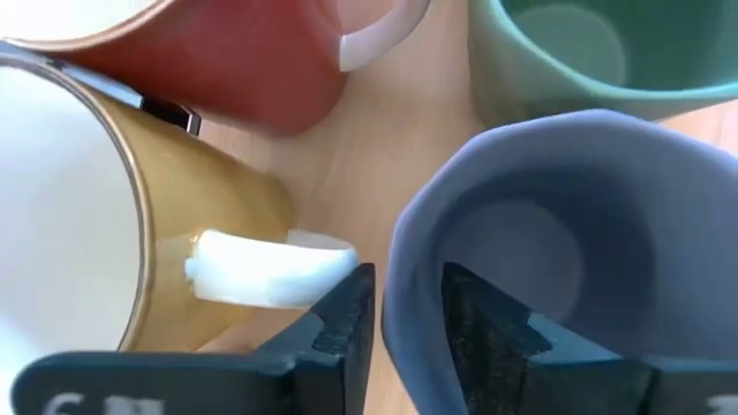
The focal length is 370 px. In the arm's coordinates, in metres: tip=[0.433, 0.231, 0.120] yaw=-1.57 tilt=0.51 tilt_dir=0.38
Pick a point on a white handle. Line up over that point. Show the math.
White handle: pixel (245, 271)
Where the gripper would land: (424, 268)
Gap right in the picture ≈ -0.033 m
Gap up in the picture ≈ 0.002 m
Picture right, in the arm's axes = (cos(yaw), sin(yaw)) = (cos(-1.57), sin(-1.57)) = (0.001, -1.000)
Picture up, in the arm's axes = (-sin(yaw), cos(yaw)) = (1.000, 0.001)
Move = gap right × picture right + gap up × picture up = -0.033 × (0.001, -1.000) + 0.002 × (1.000, 0.001) = (0.002, 0.033) m
Goal = tip + move = (0.433, 0.231) + (0.002, 0.033) = (0.435, 0.264) m
Length of the move = √(0.002² + 0.033²) = 0.033 m
Lined up already (within 0.02 m)? 0.033 ≥ 0.02, so no
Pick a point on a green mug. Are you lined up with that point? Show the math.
Green mug: pixel (637, 58)
Where the gripper would land: (424, 268)
Gap right in the picture ≈ 0.097 m
Gap up in the picture ≈ 0.093 m
Picture right, in the arm's axes = (cos(yaw), sin(yaw)) = (cos(-1.57), sin(-1.57)) = (0.001, -1.000)
Picture up, in the arm's axes = (-sin(yaw), cos(yaw)) = (1.000, 0.001)
Move = gap right × picture right + gap up × picture up = 0.097 × (0.001, -1.000) + 0.093 × (1.000, 0.001) = (0.093, -0.097) m
Goal = tip + move = (0.433, 0.231) + (0.093, -0.097) = (0.526, 0.134) m
Length of the move = √(0.093² + (-0.097)²) = 0.134 m
Lined up (within 0.02 m)? 0.134 ≥ 0.02, so no
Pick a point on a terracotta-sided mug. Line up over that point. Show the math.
Terracotta-sided mug: pixel (247, 59)
Where the gripper would land: (424, 268)
Gap right in the picture ≈ -0.042 m
Gap up in the picture ≈ 0.061 m
Picture right, in the arm's axes = (cos(yaw), sin(yaw)) = (cos(-1.57), sin(-1.57)) = (0.001, -1.000)
Picture up, in the arm's axes = (-sin(yaw), cos(yaw)) = (1.000, 0.001)
Move = gap right × picture right + gap up × picture up = -0.042 × (0.001, -1.000) + 0.061 × (1.000, 0.001) = (0.061, 0.042) m
Goal = tip + move = (0.433, 0.231) + (0.061, 0.042) = (0.494, 0.273) m
Length of the move = √(0.061² + 0.042²) = 0.074 m
Lined up already (within 0.02 m)? 0.074 ≥ 0.02, so no
